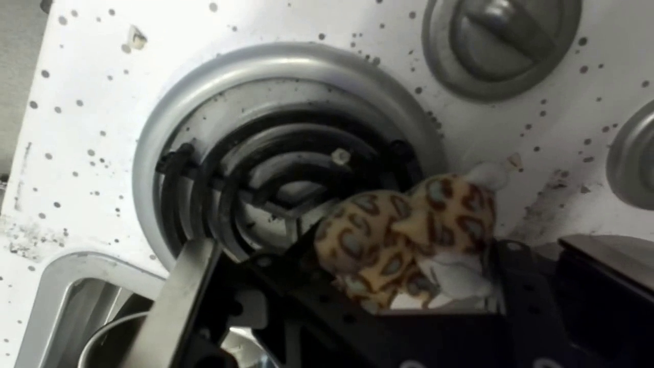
| the spot at pixel (37, 194) depth estimate | 17.3 centimetres |
| depth difference (the spot at pixel (110, 203) farther than the spot at pixel (424, 208)) | 4.7 centimetres |
| the spot at pixel (366, 93) depth from viewpoint | 14.3 centimetres |
| depth to the spot at pixel (275, 177) | 15.8 centimetres |
| the spot at pixel (64, 189) camera range | 17.2 centimetres |
| depth of the spot at pixel (499, 193) | 17.2 centimetres |
